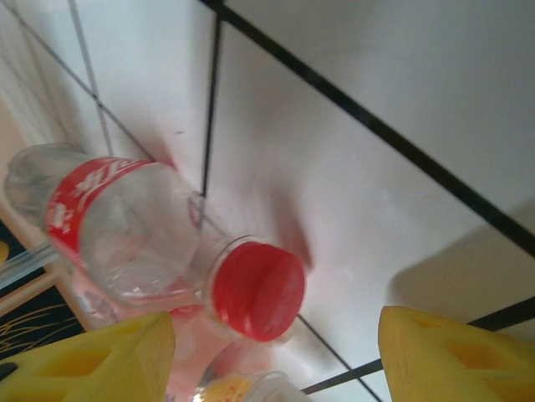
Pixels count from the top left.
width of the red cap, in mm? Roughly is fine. 30 millimetres
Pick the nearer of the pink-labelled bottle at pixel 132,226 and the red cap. the red cap
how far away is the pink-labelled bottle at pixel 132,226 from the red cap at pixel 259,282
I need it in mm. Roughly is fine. 67 millimetres
